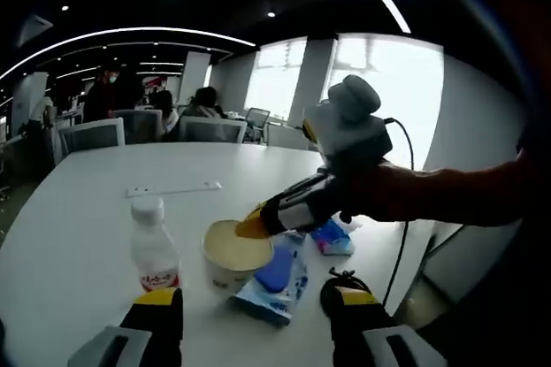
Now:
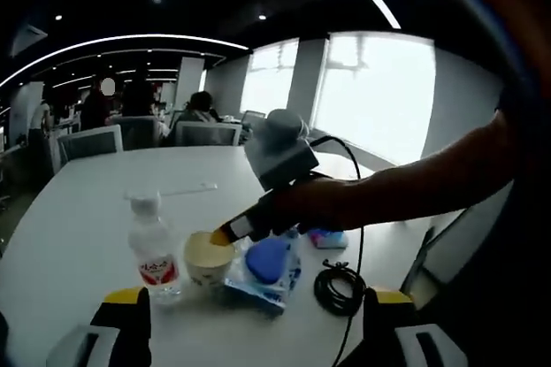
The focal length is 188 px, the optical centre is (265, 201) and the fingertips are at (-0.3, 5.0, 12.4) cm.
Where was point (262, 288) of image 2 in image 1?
[268, 298]
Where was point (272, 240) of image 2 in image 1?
[279, 248]
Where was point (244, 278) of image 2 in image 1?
[251, 287]
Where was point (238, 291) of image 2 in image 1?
[244, 301]
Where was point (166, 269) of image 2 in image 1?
[170, 281]
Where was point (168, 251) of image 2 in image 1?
[171, 263]
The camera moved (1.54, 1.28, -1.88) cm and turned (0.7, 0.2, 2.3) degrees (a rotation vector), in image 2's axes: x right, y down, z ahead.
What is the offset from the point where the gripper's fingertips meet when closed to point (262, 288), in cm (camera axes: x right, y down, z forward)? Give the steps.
Same point in image 1: (268, 298)
Lens distortion: too large to triangulate
Estimated depth ≈ 29.6 cm
Right of the camera ≈ -0.6 cm
Down from the camera ≈ 14.8 cm
From the fingertips = (right, down, depth) - fingertips = (-0.6, 14.8, 29.6) - (-0.3, 5.0, 12.4) = (-0.3, 9.8, 17.2) cm
Between the fingers? no
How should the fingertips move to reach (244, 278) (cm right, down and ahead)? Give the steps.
Same point in image 1: (251, 287)
Lens distortion: too large to triangulate
Estimated depth ≈ 30.7 cm
Right of the camera ≈ -3.7 cm
Down from the camera ≈ 13.3 cm
From the fingertips = (right, down, depth) - fingertips = (-3.7, 13.3, 30.7) - (-0.3, 5.0, 12.4) = (-3.4, 8.3, 18.3) cm
Between the fingers? no
